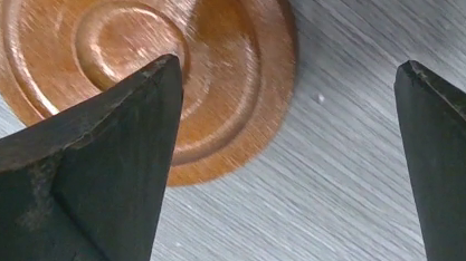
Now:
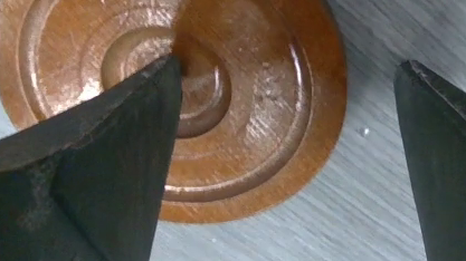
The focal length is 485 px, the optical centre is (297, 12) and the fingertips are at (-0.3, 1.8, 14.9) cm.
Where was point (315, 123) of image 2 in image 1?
[269, 87]
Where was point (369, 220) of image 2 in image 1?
[331, 185]
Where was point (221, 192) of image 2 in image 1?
[188, 155]
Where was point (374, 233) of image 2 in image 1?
[338, 198]
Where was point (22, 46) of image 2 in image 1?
[4, 20]
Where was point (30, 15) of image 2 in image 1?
out of view
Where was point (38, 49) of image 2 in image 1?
[18, 23]
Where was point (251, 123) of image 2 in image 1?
[210, 87]
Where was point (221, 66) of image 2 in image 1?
[180, 35]
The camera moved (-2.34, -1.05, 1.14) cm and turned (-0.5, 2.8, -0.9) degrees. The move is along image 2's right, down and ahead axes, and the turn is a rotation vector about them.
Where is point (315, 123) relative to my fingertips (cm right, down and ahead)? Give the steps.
Match in image 1: (269, 87)
Lens distortion: small
Corrected for the turn = (269, 87) rotated by (0.5, -2.8, 0.9) degrees = (244, 82)
Parallax in x = 244 − 315 = -71 px
Pixels from centre = 244 − 297 = -53 px
Depth = (focal length × move right − pixels from centre × move ahead) / parallax = (485 × (-2.34) − (-53) × 1.14) / (-71) = (-1134.9 − (-60.42)) / (-71) = -1074.48 / (-71) = 15.1 cm
Right of the camera = (x − centre x) × depth / focal length = (315 − 297) × 15.1 / 485 = 0.6 cm
Down from the camera = (y − centre y) × depth / focal length = (123 − 12) × 15.1 / 485 = 3.5 cm
Offset = (right, down, depth) − fingertips = (0.6, 3.5, 15.1) − (-0.3, 1.8, 14.9) = (0.9, 1.7, 0.2) cm
Between the fingers? maybe
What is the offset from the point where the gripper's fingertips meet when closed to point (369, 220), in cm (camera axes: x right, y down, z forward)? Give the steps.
Match in image 1: (331, 185)
Lens distortion: small
Corrected for the turn = (331, 185) rotated by (0.5, -2.8, 0.9) degrees = (305, 180)
Parallax in x = 305 − 369 = -64 px
Pixels from centre = 305 − 297 = 8 px
Depth = (focal length × move right − pixels from centre × move ahead) / parallax = (485 × (-2.34) − 8 × 1.14) / (-64) = (-1134.9 − 9.12) / (-64) = -1144.02 / (-64) = 17.9 cm
Right of the camera = (x − centre x) × depth / focal length = (369 − 297) × 17.9 / 485 = 2.7 cm
Down from the camera = (y − centre y) × depth / focal length = (220 − 12) × 17.9 / 485 = 7.7 cm
Offset = (right, down, depth) − fingertips = (2.7, 7.7, 17.9) − (-0.3, 1.8, 14.9) = (3.0, 5.9, 3.0) cm
Between the fingers? no
